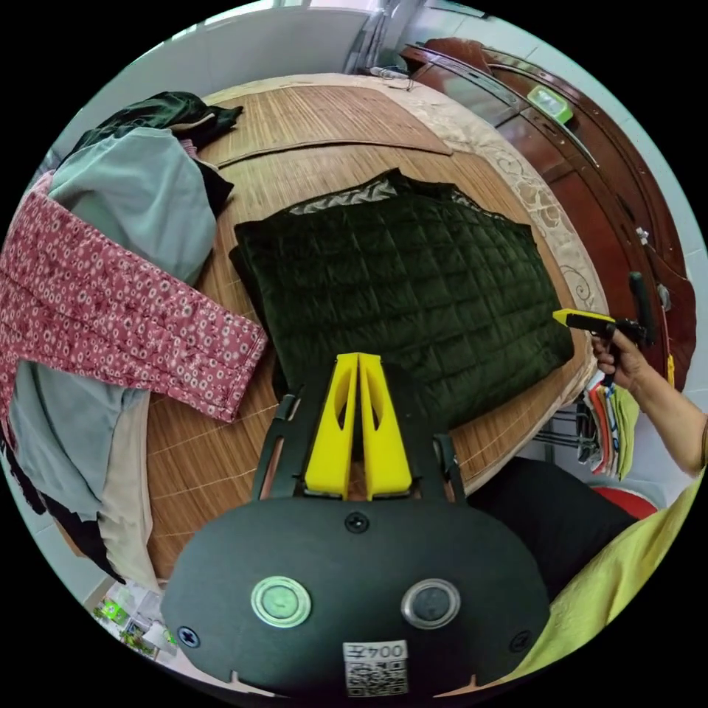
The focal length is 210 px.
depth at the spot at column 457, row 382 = 0.239m
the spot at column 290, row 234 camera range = 0.216m
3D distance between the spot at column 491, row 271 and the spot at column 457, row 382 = 0.199m
